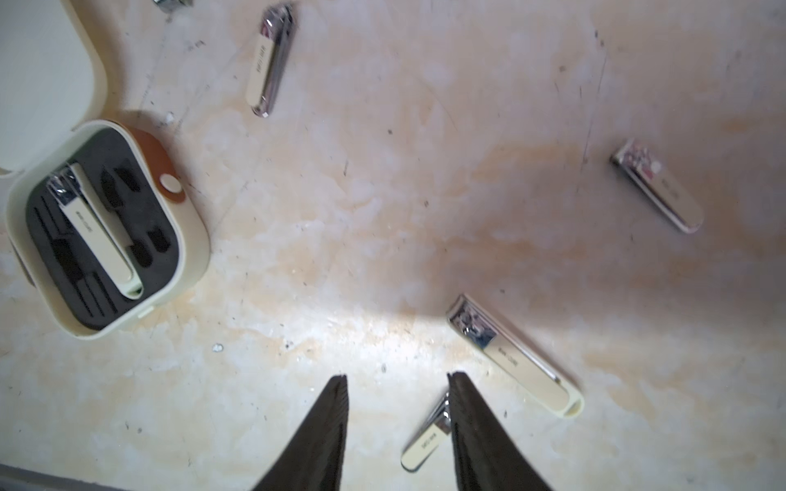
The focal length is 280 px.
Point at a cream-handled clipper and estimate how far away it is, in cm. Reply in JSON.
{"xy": [96, 224], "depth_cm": 16.9}
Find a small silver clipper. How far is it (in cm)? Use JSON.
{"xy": [276, 28], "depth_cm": 16.0}
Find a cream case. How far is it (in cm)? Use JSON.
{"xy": [77, 293], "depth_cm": 17.9}
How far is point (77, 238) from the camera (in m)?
0.181
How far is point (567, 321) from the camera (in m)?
0.157
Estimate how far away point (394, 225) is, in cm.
16.6
